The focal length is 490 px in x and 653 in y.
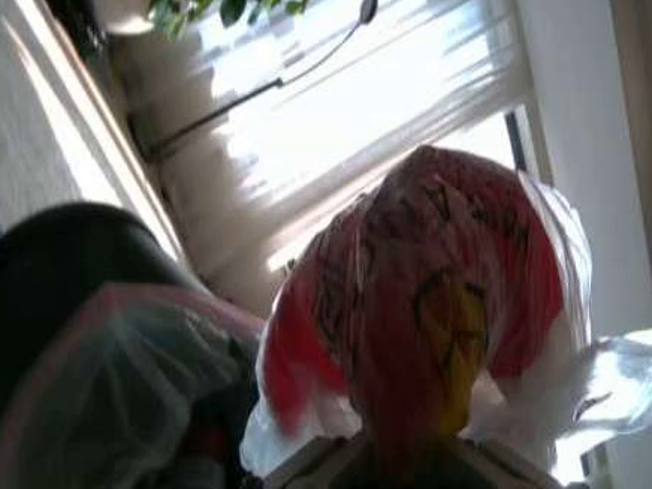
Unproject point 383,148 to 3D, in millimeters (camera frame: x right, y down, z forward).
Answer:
(371, -459, 3103)

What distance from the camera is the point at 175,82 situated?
2811 millimetres

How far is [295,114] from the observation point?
2.968m

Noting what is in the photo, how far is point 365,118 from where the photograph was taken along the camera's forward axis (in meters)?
3.056

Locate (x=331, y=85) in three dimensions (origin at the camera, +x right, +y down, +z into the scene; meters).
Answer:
(0.035, -0.723, 2.985)

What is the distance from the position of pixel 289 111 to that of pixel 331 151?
31.3 centimetres

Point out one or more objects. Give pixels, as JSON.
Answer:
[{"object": "trash bin", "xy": [44, 305]}]

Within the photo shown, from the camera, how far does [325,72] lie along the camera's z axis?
9.722 ft

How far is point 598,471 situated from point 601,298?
1.633m

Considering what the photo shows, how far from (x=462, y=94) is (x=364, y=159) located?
0.743 metres

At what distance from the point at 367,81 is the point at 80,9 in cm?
155.8

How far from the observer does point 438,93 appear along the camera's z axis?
10.238ft

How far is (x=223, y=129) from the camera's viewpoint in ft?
9.515

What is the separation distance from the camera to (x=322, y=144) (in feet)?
9.932

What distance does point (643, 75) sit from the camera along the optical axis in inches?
88.79
